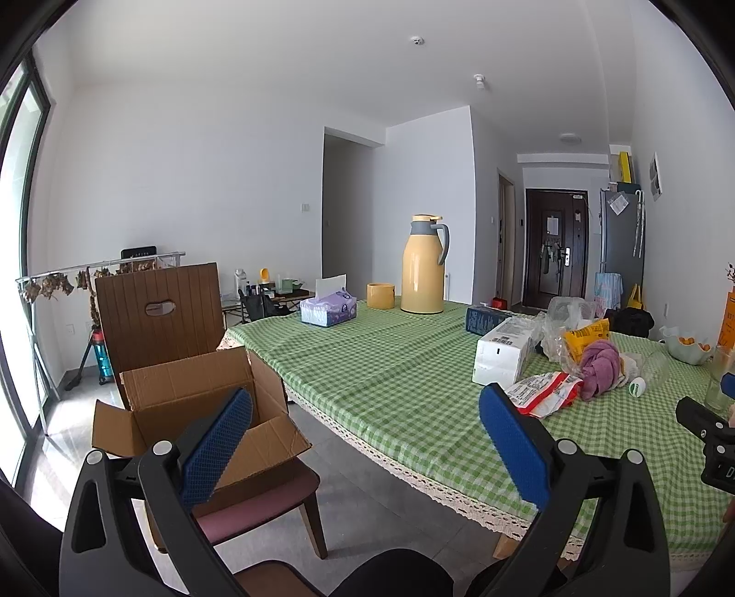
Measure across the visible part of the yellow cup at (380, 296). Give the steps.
Actual size ≈ 9.3 cm
Opposite edges: (366, 296), (394, 296)
Size in the image = 394 - 366 = 28 px
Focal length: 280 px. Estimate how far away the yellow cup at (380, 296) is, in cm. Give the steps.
Distance = focal length × actual size / size in the image = 280 × 9.3 / 28 = 93.0 cm
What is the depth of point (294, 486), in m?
0.49
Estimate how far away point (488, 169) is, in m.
2.98
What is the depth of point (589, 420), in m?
0.27
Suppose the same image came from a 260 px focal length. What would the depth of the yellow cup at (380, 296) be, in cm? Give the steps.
Distance = focal length × actual size / size in the image = 260 × 9.3 / 28 = 86.4 cm
